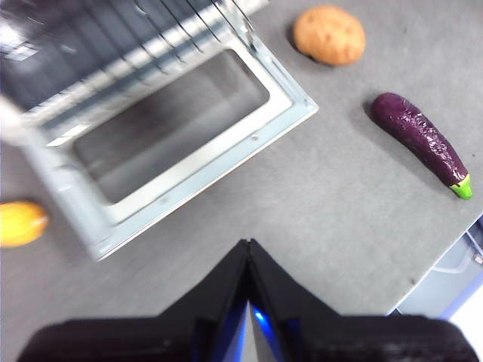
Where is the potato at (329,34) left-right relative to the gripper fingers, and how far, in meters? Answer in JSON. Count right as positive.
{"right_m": 0.099}
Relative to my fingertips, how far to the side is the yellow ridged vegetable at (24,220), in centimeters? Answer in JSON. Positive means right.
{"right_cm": -23.3}
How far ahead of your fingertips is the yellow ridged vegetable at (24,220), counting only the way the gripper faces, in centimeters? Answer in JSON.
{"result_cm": 21.6}
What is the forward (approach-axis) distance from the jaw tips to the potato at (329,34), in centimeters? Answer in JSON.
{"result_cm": 35.0}
